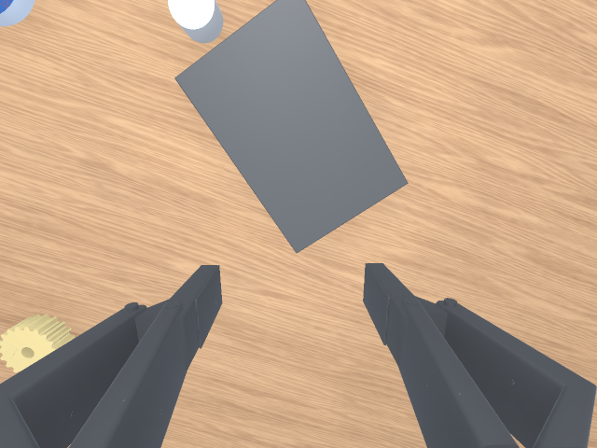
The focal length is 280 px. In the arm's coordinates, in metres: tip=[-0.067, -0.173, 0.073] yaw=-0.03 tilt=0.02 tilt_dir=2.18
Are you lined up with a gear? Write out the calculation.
Gear: pixel (33, 341)
Spot straight below the gripper: (293, 238)
Error right in the picture ~ -0.261 m
Error up in the picture ~ -0.110 m
Picture right, in the arm's axes = (cos(yaw), sin(yaw)) = (cos(-0.03), sin(-0.03)) = (1.000, -0.030)
Picture up, in the arm's axes = (-sin(yaw), cos(yaw)) = (0.030, 1.000)
Move = error right * picture right + error up * picture up = -0.261 * (1.000, -0.030) + (-0.110) * (0.030, 1.000) = (-0.264, -0.102) m
Target = tip + move = (-0.067, -0.173) + (-0.264, -0.102) = (-0.331, -0.275) m
Distance to move = sqrt((-0.264)**2 + (-0.102)**2) = 0.283 m
Lined up (within 0.02 m)? 0.283 >= 0.02, so no
